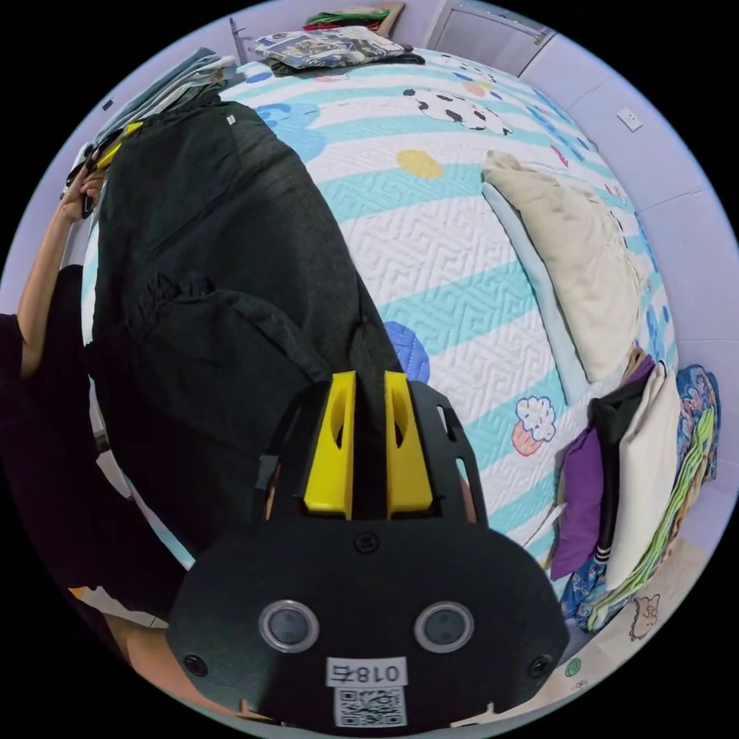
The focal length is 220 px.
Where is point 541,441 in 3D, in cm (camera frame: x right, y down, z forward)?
(20.1, 7.5, 20.7)

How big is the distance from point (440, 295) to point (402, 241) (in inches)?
2.46

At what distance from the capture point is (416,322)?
0.18 m

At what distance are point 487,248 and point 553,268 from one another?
0.08 metres

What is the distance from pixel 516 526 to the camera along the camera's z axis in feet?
0.70

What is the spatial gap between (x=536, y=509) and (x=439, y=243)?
13.82 inches

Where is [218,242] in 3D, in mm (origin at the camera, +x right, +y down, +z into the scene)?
(-146, -128, 152)

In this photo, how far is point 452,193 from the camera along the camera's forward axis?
0.18m

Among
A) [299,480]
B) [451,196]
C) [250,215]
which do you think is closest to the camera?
[299,480]

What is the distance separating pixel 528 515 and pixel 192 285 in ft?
1.55

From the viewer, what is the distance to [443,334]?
0.19 m

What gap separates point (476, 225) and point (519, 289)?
0.276 feet

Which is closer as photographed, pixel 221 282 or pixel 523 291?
pixel 221 282

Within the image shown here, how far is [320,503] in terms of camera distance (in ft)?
0.20

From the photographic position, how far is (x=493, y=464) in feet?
0.66

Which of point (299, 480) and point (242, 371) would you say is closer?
point (299, 480)

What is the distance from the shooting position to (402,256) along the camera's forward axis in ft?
0.59

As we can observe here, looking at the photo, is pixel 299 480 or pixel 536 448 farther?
pixel 536 448

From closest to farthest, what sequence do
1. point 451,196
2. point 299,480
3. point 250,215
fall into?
1. point 299,480
2. point 250,215
3. point 451,196

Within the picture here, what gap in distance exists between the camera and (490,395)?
0.644 feet

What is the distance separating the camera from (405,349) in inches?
7.30

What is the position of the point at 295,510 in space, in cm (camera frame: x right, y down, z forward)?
(-2.4, 4.0, 5.7)

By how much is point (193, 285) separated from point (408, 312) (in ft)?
0.67
